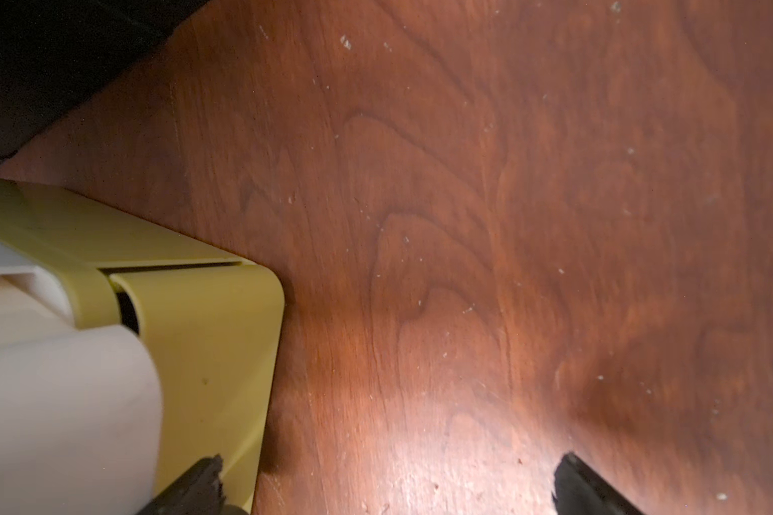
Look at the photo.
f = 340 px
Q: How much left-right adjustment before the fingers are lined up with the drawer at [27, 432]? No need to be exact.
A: Estimate: 7 centimetres left.
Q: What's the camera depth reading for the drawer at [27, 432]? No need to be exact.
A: Roughly 7 centimetres from the viewpoint.
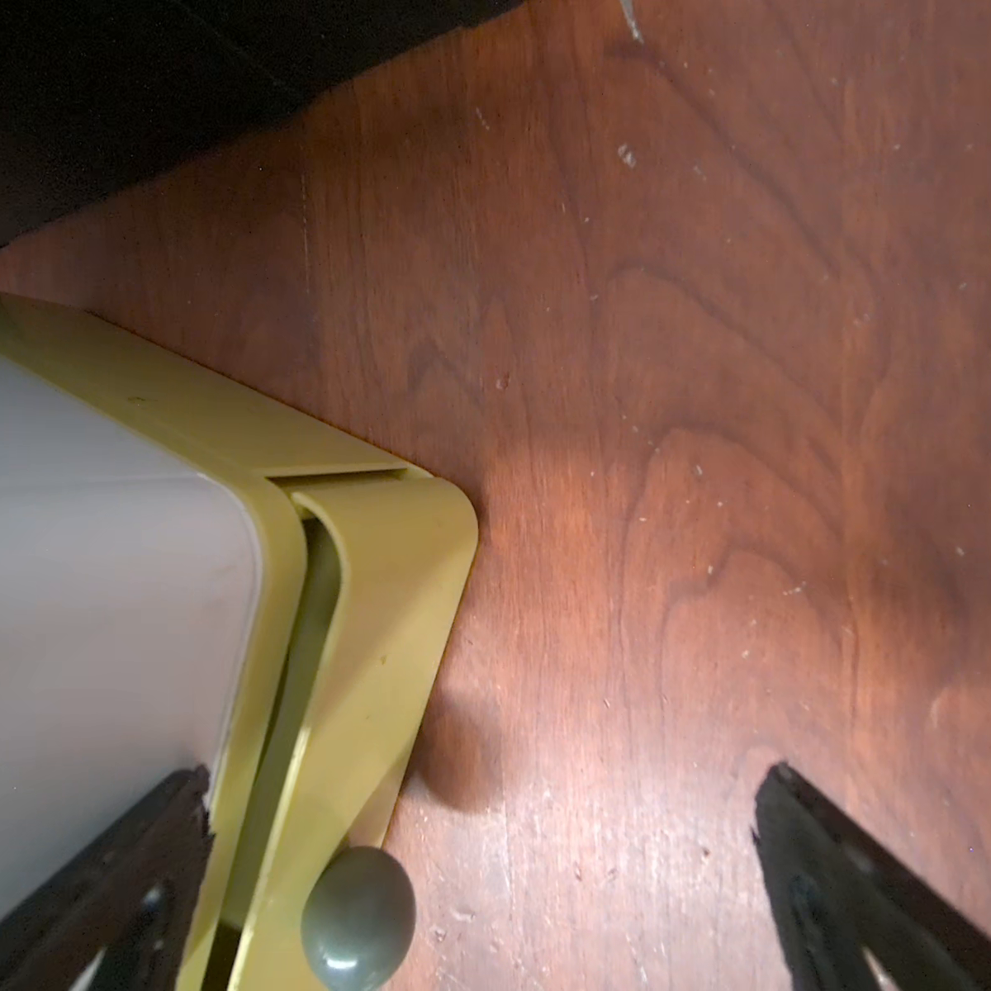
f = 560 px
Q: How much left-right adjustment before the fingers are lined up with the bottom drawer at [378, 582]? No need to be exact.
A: Estimate: 2 centimetres left.
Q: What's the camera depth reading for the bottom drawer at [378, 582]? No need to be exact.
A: Roughly 12 centimetres from the viewpoint.
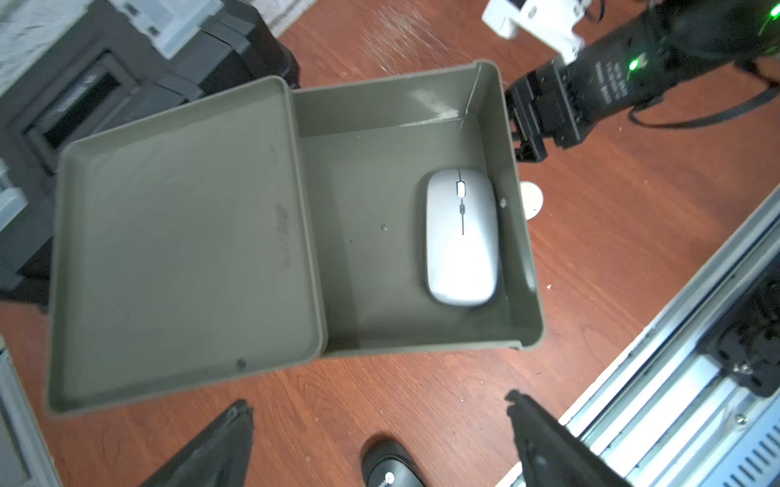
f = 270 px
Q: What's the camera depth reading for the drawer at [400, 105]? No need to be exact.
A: Roughly 24 centimetres from the viewpoint.
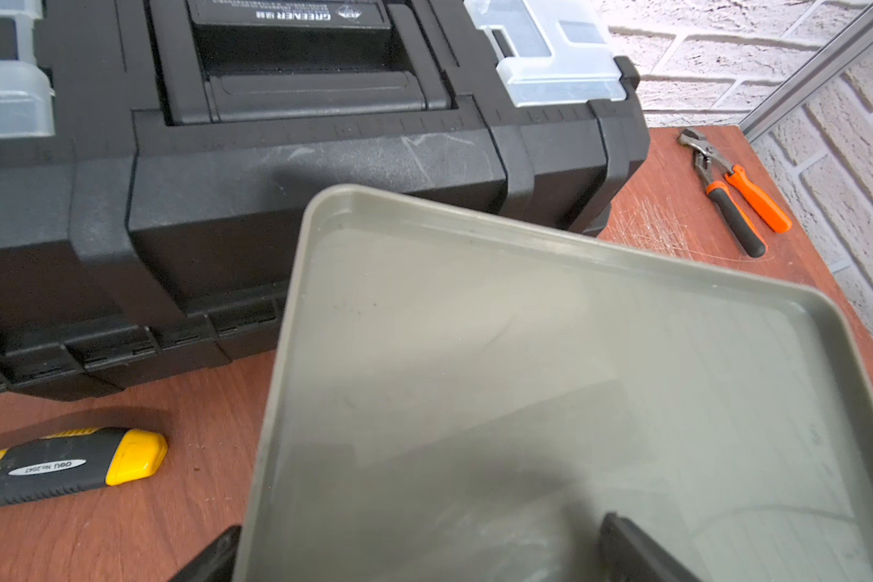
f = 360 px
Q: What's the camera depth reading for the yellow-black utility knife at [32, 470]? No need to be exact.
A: Roughly 22 centimetres from the viewpoint.
